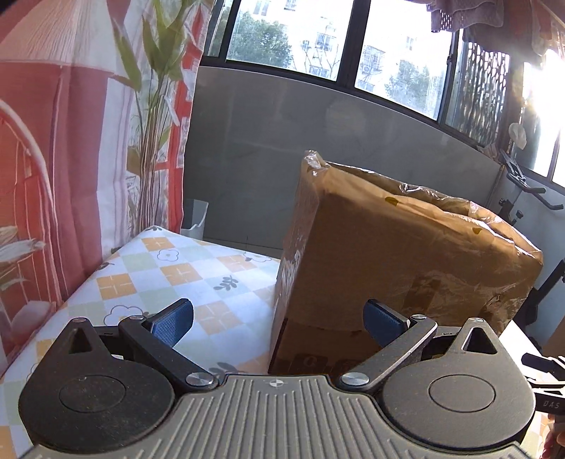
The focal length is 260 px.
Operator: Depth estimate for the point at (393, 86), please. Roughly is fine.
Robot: The distance from the camera to the point at (393, 86) is 135 centimetres.
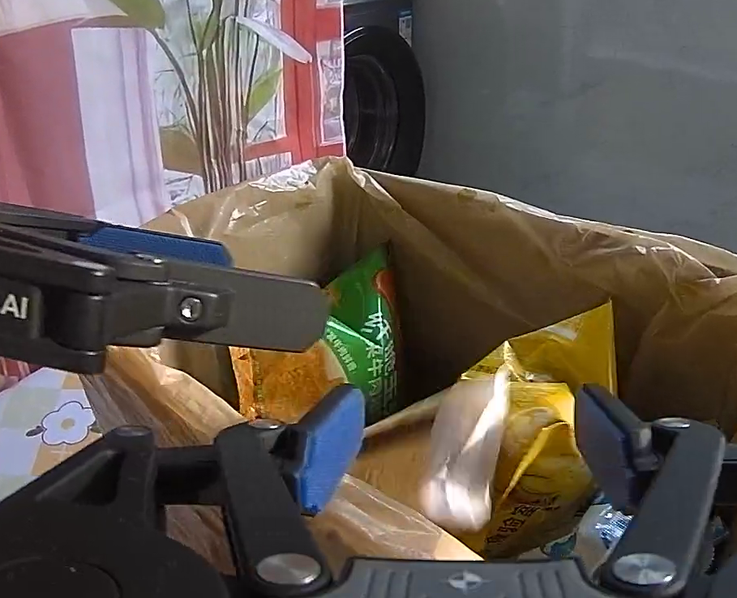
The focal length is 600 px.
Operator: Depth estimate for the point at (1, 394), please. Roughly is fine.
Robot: The distance from the camera to the point at (1, 394) is 51 centimetres.
